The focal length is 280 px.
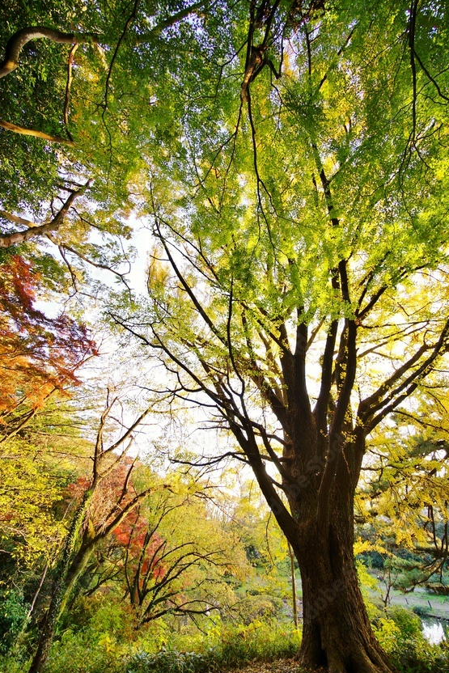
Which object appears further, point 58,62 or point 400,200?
point 58,62

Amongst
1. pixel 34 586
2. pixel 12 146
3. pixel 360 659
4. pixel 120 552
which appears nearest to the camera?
pixel 360 659

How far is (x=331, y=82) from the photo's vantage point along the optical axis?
300cm

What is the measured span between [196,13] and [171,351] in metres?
3.43

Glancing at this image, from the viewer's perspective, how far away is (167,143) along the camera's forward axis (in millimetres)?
3227

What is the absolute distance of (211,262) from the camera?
3928mm

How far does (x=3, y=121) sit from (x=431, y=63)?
3.87 meters

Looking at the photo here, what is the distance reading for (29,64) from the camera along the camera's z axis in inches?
128

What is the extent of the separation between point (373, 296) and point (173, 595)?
11.3 m

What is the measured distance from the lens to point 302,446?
14.1 feet

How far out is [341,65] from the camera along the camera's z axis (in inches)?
117

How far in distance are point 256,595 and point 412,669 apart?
23.5 ft

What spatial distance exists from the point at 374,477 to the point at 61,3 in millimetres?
9230

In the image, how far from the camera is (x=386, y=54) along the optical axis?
2.58 metres

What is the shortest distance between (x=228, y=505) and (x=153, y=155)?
6916mm

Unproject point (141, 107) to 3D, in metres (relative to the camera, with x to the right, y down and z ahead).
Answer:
(-0.84, -2.36, 2.99)

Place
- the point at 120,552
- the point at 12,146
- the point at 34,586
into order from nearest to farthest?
the point at 12,146
the point at 34,586
the point at 120,552

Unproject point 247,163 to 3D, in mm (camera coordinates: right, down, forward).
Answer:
(285, -2024, 3333)

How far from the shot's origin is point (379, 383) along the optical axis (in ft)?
14.5

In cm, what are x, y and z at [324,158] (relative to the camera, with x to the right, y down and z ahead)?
(122, -214, 336)

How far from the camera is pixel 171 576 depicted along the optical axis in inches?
373

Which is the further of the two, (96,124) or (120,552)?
(120,552)
